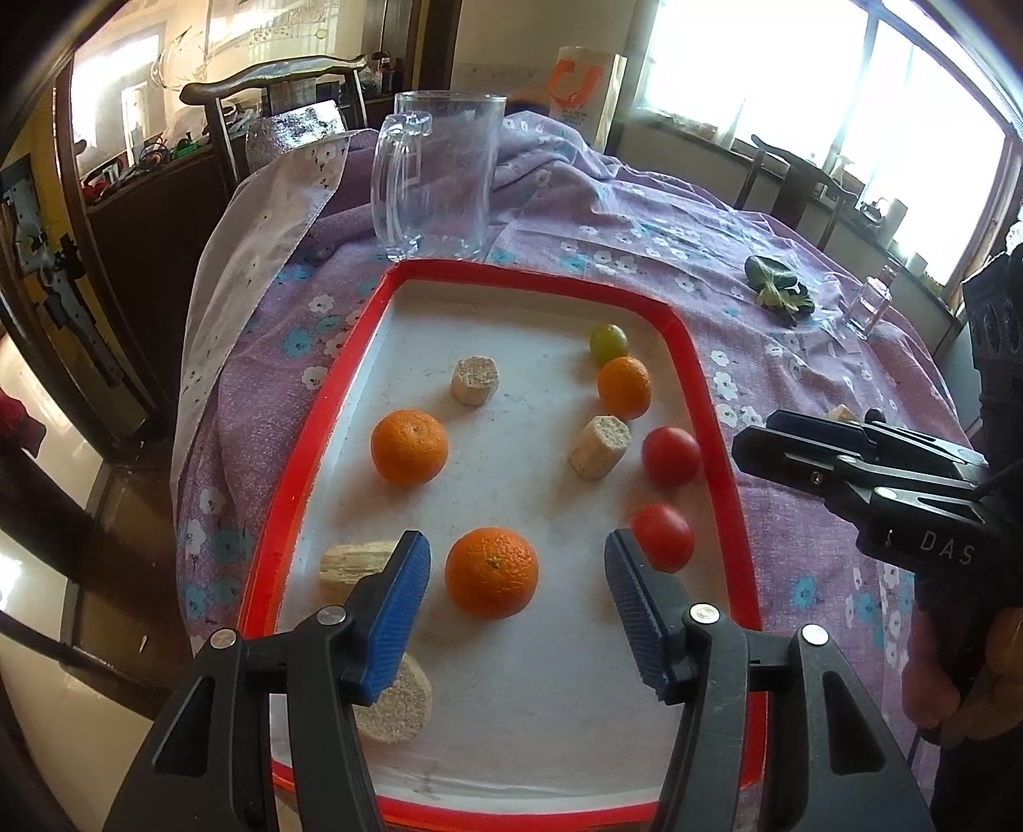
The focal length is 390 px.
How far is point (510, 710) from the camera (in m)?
0.130
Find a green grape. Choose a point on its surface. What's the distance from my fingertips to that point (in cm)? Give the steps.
Where the fingertips would meet: at (517, 541), depth ≈ 13.1 cm
Green grape: at (608, 341), depth ≈ 23.8 cm
Forward = object depth - fingertip depth = 23.8 - 13.1 = 10.7 cm
Right of the fingertips ≈ 5.7 cm
Down from the fingertips ≈ -9.6 cm
Distance = √(forward² + right² + down²) = √(10.7² + 5.7² + (-9.6)²) = 15.5 cm
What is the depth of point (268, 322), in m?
0.245
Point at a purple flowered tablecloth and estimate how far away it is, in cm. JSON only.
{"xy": [640, 224], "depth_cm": 42.9}
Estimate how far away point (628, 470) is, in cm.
20.6
